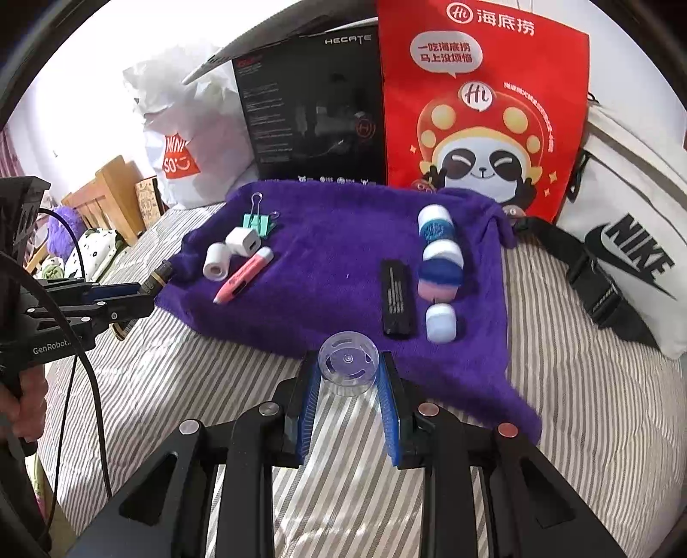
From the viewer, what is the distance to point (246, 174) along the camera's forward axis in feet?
1.274

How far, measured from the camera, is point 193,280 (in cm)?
26.7

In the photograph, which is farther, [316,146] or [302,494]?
[316,146]

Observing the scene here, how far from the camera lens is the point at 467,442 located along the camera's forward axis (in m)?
0.067

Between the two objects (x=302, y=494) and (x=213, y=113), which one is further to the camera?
(x=213, y=113)

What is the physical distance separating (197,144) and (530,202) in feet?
1.475

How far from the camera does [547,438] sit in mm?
130

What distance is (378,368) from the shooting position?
110mm

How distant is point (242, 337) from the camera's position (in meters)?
0.202

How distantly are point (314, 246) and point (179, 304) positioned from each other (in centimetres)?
15.5

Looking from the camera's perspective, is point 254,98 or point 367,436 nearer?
point 367,436

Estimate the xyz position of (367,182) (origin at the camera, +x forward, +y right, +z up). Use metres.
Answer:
(0.340, 0.026, 0.150)

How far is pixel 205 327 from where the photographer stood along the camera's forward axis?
0.215 metres

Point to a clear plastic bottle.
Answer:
[349, 363]

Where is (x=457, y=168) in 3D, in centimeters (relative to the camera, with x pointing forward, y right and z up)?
(25.8, 12.3, 13.9)

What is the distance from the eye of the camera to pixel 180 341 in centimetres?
22.3

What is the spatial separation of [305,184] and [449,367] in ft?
0.919

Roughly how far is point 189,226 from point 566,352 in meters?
0.524
